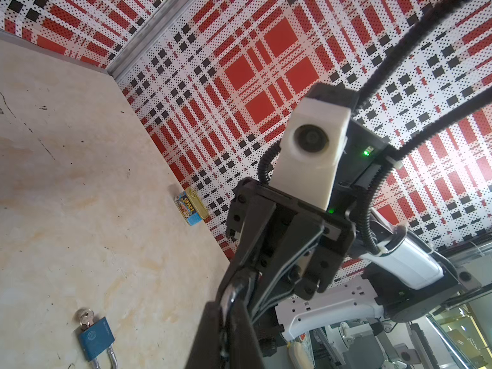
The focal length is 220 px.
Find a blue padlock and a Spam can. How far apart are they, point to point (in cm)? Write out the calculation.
Blue padlock: pixel (96, 339), depth ≈ 28.6 cm
Spam can: pixel (190, 205), depth ≈ 62.1 cm
Gap across the image ≈ 16.2 cm
Depth gap = 62.1 - 28.6 = 33.5 cm
Total distance = sqrt(gap across the image^2 + depth gap^2) = sqrt(16.2^2 + 33.5^2) = 37.2 cm
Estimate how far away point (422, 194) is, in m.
0.63
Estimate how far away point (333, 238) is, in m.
0.17
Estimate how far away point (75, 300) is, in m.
0.30
